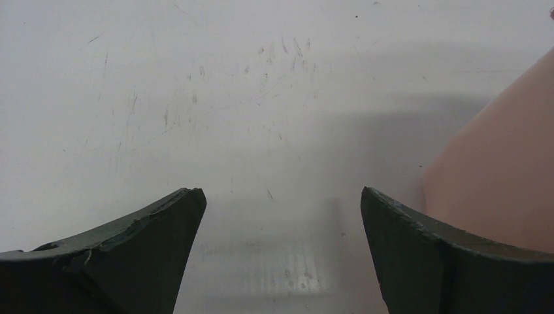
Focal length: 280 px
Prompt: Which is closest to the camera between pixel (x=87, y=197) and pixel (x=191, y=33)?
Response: Pixel (x=87, y=197).

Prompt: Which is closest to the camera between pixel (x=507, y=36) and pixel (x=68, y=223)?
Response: Pixel (x=68, y=223).

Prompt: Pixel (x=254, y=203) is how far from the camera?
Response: 19.4 cm.

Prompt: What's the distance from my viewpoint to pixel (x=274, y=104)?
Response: 22.0 cm.

